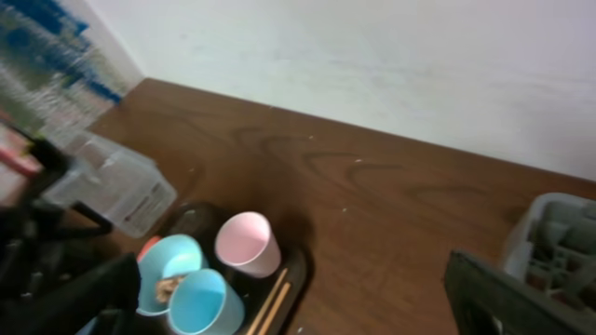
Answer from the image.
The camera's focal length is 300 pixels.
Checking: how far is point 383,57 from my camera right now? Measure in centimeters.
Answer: Measured from the camera, point 383,57 is 44.1 cm away.
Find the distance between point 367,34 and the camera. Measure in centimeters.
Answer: From the viewpoint of this photo, point 367,34 is 42.9 cm away.
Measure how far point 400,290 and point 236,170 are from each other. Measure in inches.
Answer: The distance of point 400,290 from point 236,170 is about 14.6 in.
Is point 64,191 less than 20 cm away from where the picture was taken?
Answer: No
